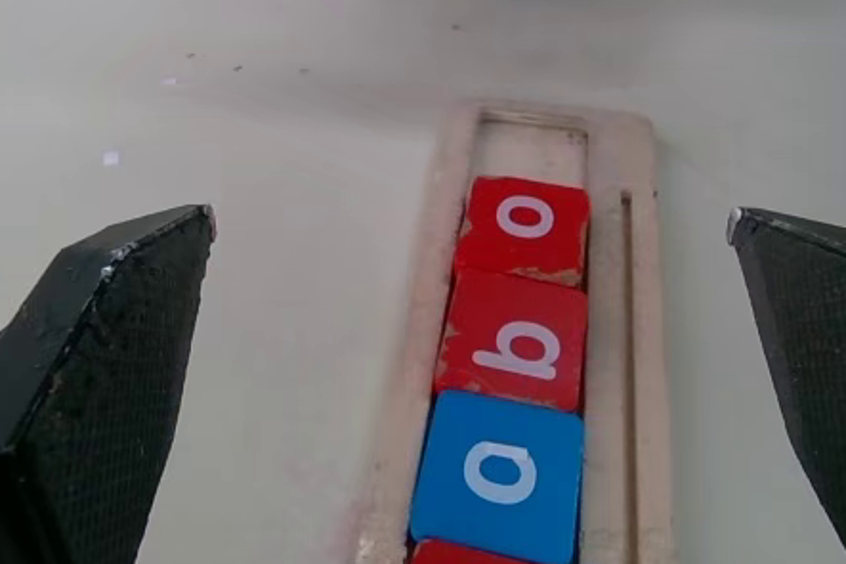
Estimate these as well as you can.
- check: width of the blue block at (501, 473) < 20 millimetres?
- no
